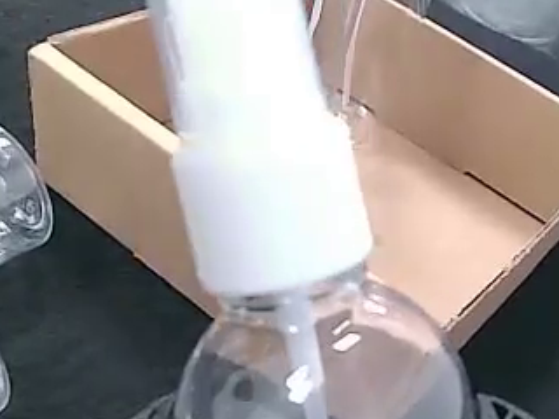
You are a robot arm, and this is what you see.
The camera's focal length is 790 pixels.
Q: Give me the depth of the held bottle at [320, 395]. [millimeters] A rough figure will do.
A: about 100 mm
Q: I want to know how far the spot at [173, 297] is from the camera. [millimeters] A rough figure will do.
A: about 252 mm
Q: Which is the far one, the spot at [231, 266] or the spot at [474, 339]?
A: the spot at [474, 339]
